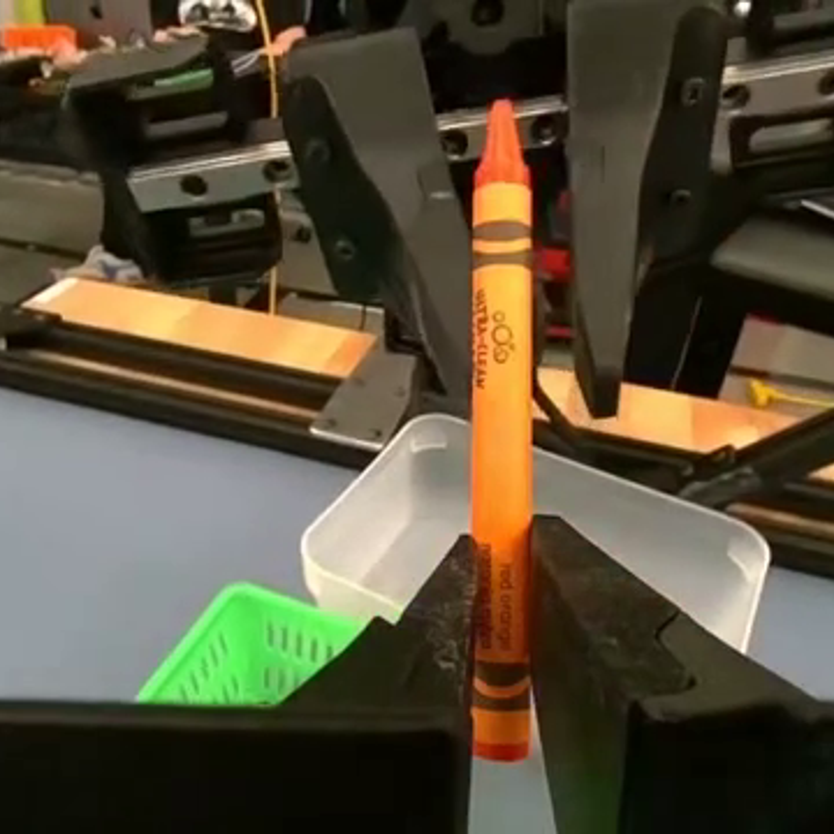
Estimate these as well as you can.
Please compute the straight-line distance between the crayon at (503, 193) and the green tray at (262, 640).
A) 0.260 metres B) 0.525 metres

A

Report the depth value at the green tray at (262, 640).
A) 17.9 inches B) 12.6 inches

B

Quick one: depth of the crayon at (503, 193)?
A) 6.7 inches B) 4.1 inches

B

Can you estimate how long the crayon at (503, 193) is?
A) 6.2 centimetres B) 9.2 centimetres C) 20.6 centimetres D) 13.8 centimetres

B

